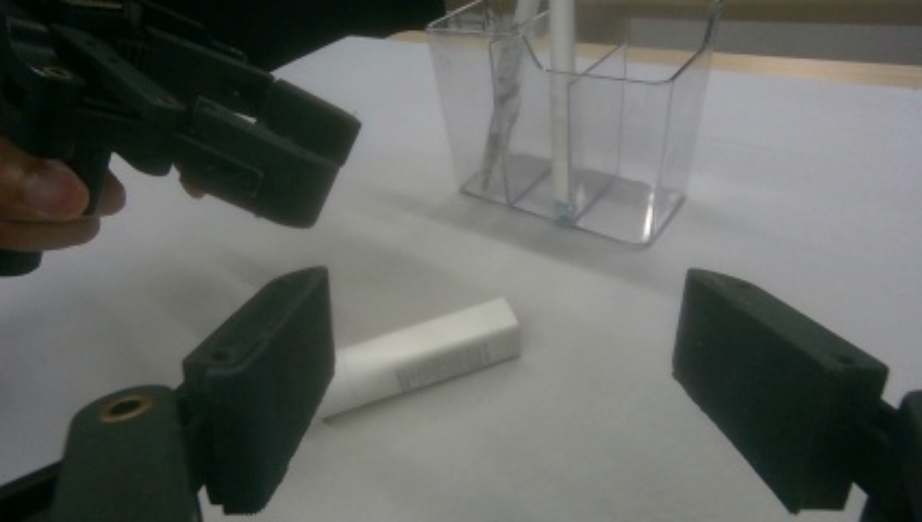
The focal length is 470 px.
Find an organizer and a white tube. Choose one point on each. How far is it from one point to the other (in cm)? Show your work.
Organizer: pixel (629, 85), depth: about 19.1 cm
White tube: pixel (435, 351), depth: about 18.6 cm
Gap across the image: about 13.2 cm
Depth gap = 19.1 - 18.6 = 0.5 cm
Total distance = sqrt(gap across the image^2 + depth gap^2) = sqrt(13.2^2 + 0.5^2) = 13.2 cm
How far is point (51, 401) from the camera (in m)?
0.224
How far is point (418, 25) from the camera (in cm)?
129.8
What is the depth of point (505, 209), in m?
0.285
